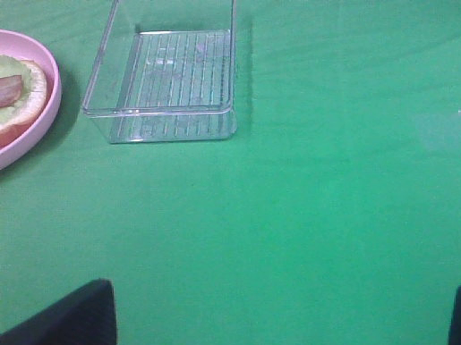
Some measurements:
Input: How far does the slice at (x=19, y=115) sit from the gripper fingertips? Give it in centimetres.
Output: 40.8
